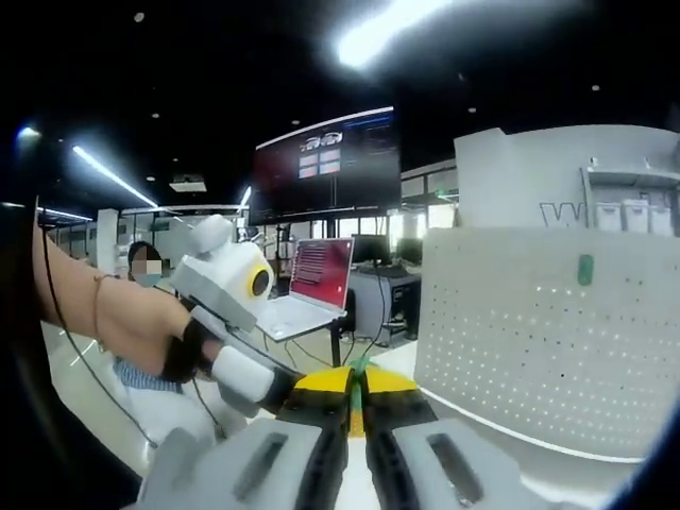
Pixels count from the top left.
1. Which is the more faraway one, the spot at pixel (428, 265) or the spot at pixel (188, 325)?
The spot at pixel (428, 265)
2. How far is the spot at pixel (373, 323) from where the picture was taken in m? No need to be exact.
Roughly 2.59 m
3. From the camera's viewpoint, is the spot at pixel (377, 351) closer in than the spot at pixel (510, 367)? Reply YES or NO.
NO
4. Pick the farther one: the spot at pixel (525, 228) or the spot at pixel (499, 315).
The spot at pixel (499, 315)
5. Between the spot at pixel (510, 367) and the spot at pixel (377, 351), how far is it in m? No need to be exact.
Roughly 2.20 m
6. what's the real distance the spot at pixel (373, 323) to the spot at pixel (188, 325)
Measure in m. No need to be exact.
Roughly 2.60 m
